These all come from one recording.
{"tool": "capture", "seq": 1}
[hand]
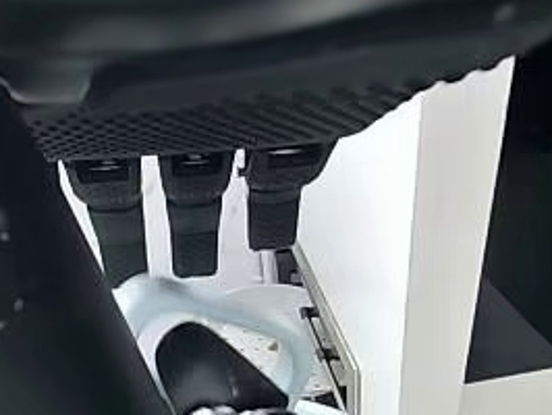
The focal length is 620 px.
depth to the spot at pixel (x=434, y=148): 35.4 centimeters
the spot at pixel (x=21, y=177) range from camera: 6.6 centimeters
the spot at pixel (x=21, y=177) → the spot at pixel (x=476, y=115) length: 30.6 centimeters
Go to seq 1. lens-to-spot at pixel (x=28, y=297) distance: 6.6 centimeters
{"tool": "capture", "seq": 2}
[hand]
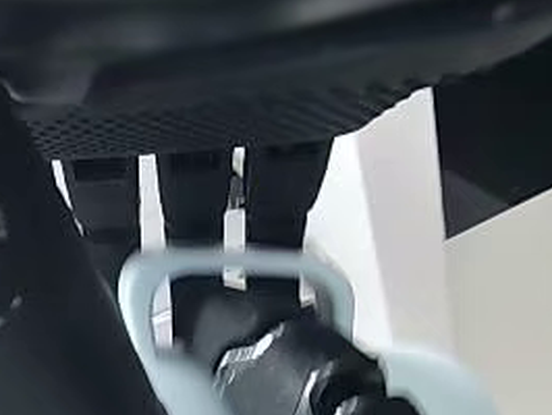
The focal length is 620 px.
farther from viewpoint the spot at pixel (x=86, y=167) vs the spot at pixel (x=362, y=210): the spot at pixel (x=362, y=210)
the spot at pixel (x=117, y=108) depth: 7.1 centimeters
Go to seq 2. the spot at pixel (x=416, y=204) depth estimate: 39.3 centimeters
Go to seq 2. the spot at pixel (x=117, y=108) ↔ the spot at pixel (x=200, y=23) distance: 1.6 centimeters
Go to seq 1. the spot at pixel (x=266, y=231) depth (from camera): 16.5 centimeters
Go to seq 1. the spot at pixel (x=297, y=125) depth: 8.7 centimeters
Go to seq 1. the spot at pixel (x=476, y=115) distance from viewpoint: 34.6 centimeters
